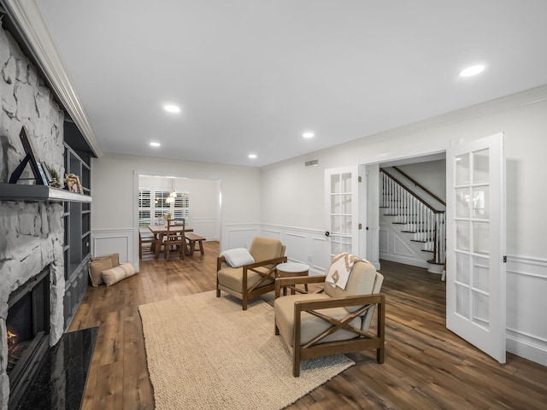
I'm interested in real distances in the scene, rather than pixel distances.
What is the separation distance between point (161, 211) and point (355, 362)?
8.51 metres

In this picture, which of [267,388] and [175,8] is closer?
[175,8]

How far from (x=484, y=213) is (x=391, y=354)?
161 centimetres

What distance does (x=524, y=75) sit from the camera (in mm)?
1983

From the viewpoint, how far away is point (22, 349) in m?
1.88

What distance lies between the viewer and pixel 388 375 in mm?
1985

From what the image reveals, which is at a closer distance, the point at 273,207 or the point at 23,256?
the point at 23,256

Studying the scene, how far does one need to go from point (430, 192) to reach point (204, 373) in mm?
5848

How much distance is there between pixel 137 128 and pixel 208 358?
9.80 feet

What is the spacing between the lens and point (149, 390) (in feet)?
5.97

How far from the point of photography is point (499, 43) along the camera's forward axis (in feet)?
5.23

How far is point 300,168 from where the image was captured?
17.3ft

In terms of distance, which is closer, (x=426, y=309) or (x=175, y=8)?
(x=175, y=8)

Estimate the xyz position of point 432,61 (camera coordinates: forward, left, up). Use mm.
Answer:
(1782, -1162, 1055)

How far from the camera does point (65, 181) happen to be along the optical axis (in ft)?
8.32

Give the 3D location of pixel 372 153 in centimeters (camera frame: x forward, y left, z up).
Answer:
(370, -150, 79)

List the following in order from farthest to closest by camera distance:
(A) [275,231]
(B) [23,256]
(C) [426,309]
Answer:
(A) [275,231] → (C) [426,309] → (B) [23,256]

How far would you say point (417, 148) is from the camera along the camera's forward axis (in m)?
3.11

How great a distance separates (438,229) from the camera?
5230mm

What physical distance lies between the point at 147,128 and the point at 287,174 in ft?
10.2

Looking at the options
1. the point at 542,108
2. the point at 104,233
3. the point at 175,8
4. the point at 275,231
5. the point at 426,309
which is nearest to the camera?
the point at 175,8

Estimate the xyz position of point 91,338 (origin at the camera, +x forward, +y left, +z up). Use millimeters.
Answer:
(2406, 1805, -1323)

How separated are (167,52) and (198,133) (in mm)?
1927
